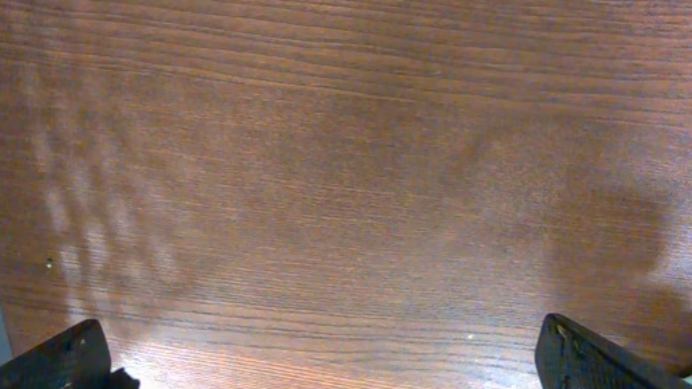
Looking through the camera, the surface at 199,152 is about 25.4 cm away.
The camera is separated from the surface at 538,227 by 25.2 cm.
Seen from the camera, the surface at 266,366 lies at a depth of 28.8 cm.
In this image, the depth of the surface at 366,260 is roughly 26.4 cm.
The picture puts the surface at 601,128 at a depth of 23.6 cm.
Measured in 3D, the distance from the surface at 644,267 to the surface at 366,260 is 15.8 cm.
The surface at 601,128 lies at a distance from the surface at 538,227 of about 6.2 cm.
